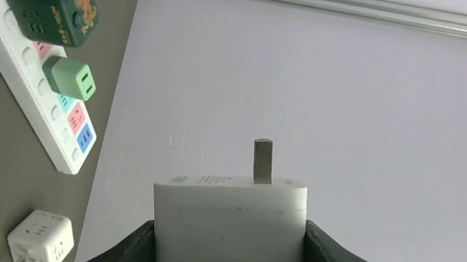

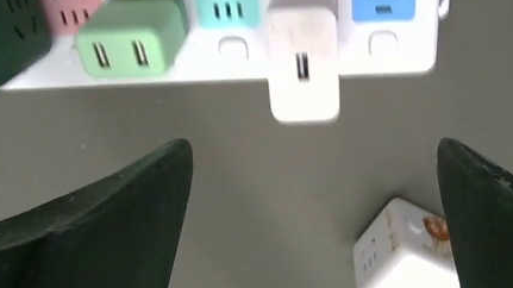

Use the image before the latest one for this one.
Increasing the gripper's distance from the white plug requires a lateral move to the right.
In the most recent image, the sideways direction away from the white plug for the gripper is left.
